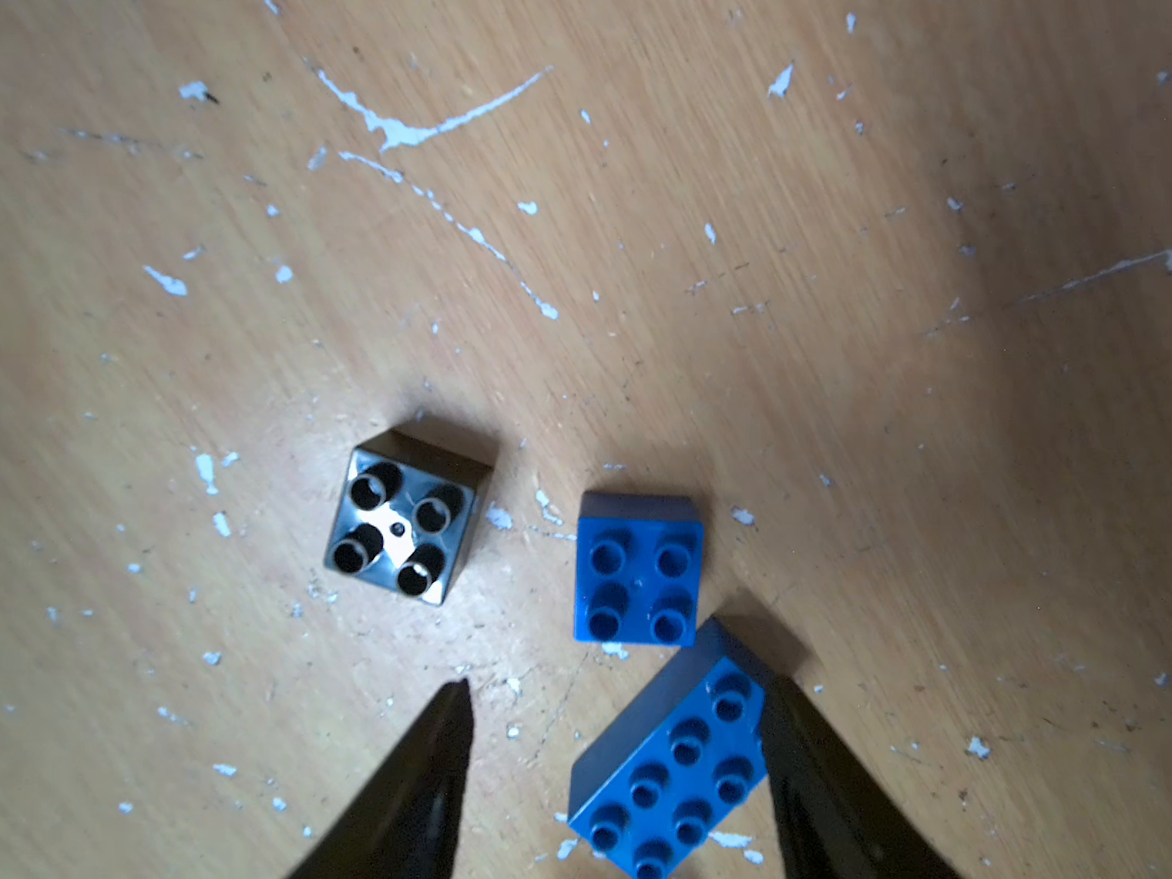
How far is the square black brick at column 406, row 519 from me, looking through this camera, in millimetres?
127 mm
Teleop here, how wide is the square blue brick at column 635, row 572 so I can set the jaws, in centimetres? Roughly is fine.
3 cm
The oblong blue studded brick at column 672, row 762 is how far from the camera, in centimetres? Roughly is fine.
13 cm
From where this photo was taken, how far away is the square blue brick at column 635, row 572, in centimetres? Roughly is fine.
13 cm
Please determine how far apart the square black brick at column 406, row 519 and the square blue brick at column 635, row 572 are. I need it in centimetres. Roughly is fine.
6 cm
